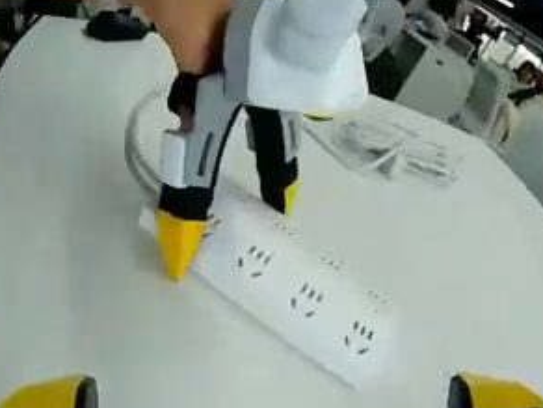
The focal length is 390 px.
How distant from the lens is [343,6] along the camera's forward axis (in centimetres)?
16.9

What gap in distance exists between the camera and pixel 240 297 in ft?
0.859

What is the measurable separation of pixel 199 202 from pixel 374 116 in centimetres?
55.2

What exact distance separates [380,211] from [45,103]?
390 mm

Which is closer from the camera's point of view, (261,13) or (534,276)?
(261,13)

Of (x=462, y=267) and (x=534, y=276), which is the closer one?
(x=462, y=267)

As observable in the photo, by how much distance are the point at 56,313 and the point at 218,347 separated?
4.07 inches

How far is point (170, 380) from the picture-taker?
20.5 centimetres

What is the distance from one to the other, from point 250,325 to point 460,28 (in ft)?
17.259

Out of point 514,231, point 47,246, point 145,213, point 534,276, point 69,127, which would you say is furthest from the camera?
point 514,231

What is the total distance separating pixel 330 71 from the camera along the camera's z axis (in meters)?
0.195

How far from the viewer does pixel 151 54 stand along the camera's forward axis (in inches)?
20.47

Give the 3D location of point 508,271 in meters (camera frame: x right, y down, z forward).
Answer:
(0.349, 0.096, 0.499)

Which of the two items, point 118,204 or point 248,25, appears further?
point 118,204

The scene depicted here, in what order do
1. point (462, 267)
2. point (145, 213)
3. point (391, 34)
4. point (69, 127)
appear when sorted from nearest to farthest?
point (145, 213), point (69, 127), point (462, 267), point (391, 34)

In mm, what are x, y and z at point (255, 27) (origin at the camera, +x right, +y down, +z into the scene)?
(-8, -94, 195)

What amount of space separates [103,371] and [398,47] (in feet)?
10.536

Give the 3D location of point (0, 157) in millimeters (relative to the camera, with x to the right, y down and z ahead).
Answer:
(-223, -40, 268)

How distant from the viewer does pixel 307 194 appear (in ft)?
1.356

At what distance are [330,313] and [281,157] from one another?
123mm

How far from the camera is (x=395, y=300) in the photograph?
13.50 inches

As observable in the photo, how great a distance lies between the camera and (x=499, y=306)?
0.415 m

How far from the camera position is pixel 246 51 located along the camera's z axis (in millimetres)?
200
